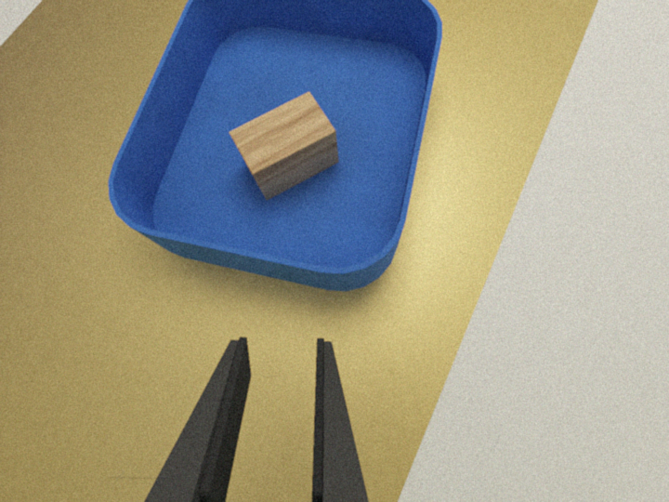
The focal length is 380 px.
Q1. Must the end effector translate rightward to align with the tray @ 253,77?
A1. no

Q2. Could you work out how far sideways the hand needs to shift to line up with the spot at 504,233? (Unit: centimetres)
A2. right by 12.1

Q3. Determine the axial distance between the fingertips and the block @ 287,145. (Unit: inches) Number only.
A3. 5.5

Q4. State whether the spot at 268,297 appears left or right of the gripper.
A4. left

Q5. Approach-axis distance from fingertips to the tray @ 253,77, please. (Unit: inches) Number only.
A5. 8.9

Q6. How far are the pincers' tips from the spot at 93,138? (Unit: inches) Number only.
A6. 10.0

